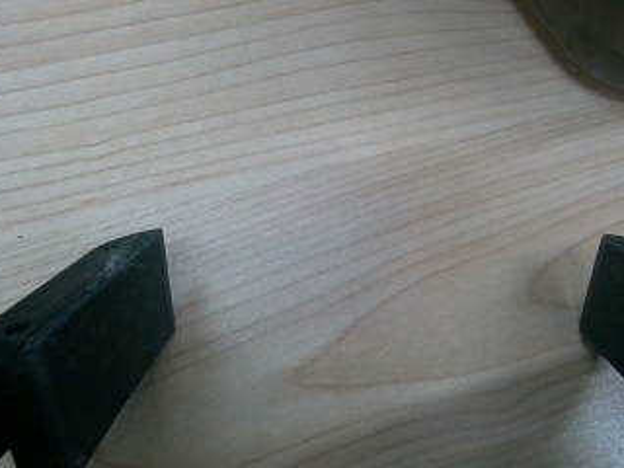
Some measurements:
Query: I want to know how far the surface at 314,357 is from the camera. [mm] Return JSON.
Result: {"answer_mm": 94}
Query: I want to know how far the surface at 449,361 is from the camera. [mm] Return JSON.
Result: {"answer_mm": 92}
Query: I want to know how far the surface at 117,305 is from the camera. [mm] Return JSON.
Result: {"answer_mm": 72}
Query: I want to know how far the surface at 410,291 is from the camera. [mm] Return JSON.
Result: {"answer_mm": 99}
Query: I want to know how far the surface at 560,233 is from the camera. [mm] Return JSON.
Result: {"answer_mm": 104}
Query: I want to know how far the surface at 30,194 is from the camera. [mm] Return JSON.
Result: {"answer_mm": 116}
